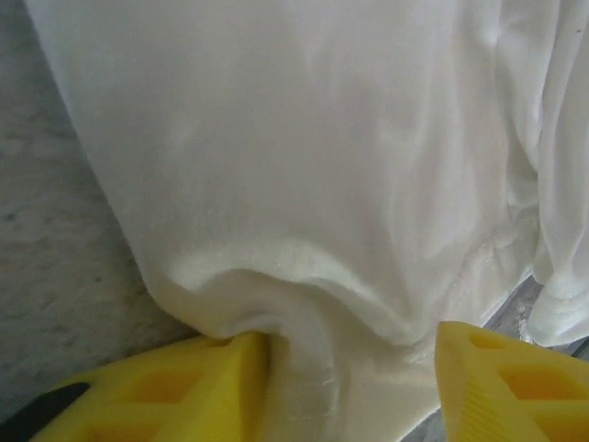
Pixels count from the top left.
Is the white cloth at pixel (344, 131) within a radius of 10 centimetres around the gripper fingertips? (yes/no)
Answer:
Yes.
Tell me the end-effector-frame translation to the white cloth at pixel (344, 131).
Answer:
0.1 centimetres to the left / 4.4 centimetres up / 1.6 centimetres forward.
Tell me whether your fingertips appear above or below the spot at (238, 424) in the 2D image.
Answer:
Above.
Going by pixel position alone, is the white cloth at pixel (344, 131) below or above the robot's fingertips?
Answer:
Above.
